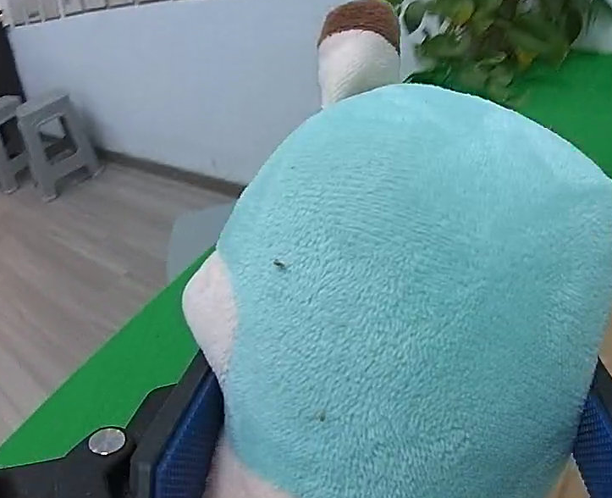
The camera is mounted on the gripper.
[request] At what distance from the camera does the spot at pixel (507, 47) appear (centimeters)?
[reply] 105.5 cm
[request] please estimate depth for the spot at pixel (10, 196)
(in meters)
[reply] 3.438 m
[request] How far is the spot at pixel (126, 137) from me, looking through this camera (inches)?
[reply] 125.9 in
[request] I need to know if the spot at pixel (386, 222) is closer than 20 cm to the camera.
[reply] yes
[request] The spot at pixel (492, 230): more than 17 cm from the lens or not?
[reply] no
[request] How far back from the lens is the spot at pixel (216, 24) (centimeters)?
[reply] 211.6 cm
